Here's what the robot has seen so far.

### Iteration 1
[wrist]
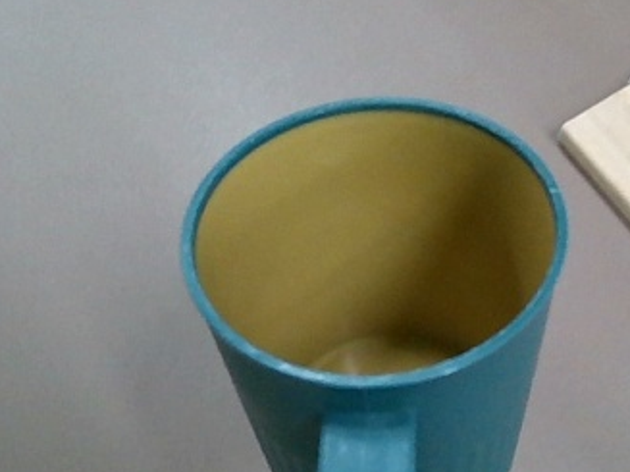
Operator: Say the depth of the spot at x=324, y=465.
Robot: 12.9 cm
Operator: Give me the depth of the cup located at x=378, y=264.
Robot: 21.6 cm

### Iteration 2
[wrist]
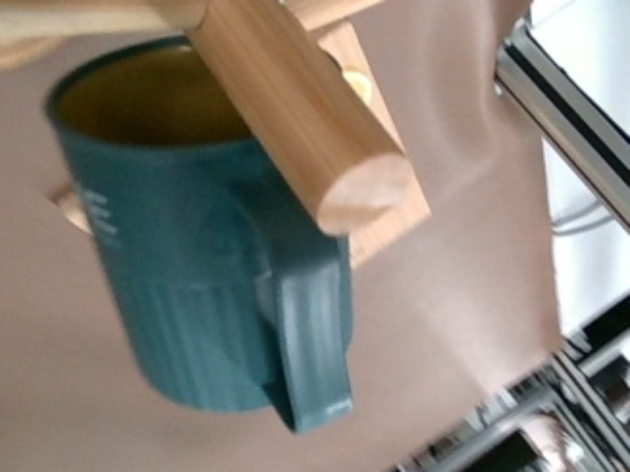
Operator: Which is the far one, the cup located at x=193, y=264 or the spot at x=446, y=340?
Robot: the spot at x=446, y=340
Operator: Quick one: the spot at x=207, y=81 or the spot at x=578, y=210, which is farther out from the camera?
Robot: the spot at x=578, y=210
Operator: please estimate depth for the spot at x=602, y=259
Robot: 135.3 cm
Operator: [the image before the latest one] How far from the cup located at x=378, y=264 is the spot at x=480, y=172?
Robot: 4.7 cm
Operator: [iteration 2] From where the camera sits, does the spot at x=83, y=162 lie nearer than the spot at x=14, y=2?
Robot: no
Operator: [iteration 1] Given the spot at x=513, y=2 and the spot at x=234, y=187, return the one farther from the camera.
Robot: the spot at x=513, y=2
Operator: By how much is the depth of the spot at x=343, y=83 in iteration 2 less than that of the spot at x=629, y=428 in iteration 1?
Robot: 21.0 cm
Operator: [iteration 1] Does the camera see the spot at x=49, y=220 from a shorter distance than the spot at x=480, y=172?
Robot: no
